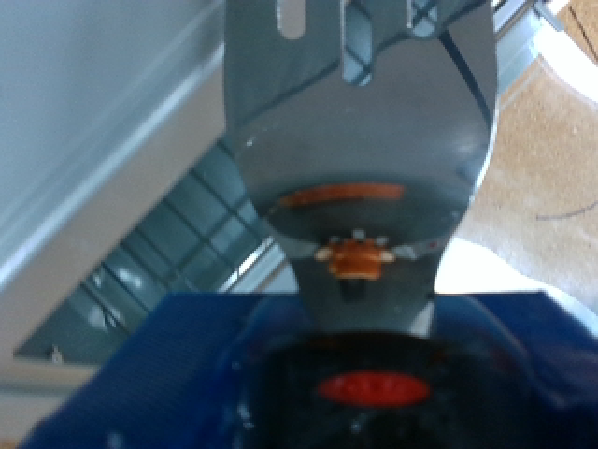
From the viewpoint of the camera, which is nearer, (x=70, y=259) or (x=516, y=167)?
(x=70, y=259)

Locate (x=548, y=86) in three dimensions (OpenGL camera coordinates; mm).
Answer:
(164, 93, -394)

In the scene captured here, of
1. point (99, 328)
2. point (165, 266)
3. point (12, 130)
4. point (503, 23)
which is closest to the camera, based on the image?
point (12, 130)

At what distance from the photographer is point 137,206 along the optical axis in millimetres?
165

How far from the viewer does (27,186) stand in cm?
14.9

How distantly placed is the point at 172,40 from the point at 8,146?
5.1cm

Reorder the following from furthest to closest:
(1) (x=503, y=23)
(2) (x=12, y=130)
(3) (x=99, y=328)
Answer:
(1) (x=503, y=23)
(3) (x=99, y=328)
(2) (x=12, y=130)

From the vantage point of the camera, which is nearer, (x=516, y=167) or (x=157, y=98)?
(x=157, y=98)

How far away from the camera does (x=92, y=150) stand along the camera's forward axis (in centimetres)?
15.0

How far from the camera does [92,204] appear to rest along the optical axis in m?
0.153

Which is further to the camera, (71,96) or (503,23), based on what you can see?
(503,23)

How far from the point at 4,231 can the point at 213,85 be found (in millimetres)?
66

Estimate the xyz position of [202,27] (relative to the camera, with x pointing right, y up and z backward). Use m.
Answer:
(-0.028, 0.052, -0.152)

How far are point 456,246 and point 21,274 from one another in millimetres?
291

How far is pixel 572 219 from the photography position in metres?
0.383

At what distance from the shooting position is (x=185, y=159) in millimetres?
167

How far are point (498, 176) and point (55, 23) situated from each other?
30.6 centimetres

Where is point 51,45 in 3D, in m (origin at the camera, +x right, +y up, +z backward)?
(-0.069, 0.047, -0.153)

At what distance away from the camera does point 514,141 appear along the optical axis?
0.391m

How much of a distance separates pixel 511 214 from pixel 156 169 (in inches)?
11.29

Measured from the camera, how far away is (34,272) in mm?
153

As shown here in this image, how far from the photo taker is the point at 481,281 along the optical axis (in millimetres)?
380

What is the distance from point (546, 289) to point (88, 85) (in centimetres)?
32.1
